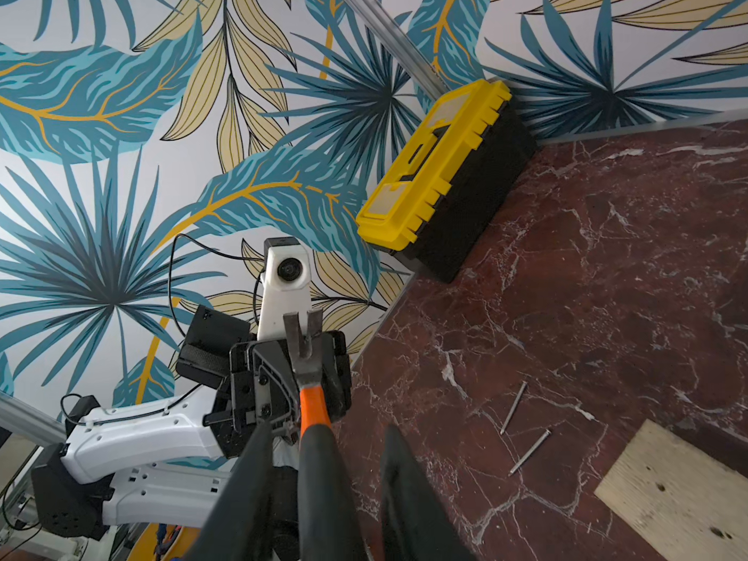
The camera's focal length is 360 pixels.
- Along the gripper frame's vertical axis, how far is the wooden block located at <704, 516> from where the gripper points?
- down 20.4 cm
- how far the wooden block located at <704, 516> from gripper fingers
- 35.9 cm
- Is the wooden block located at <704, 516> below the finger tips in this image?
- yes
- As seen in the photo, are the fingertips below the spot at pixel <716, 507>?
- no
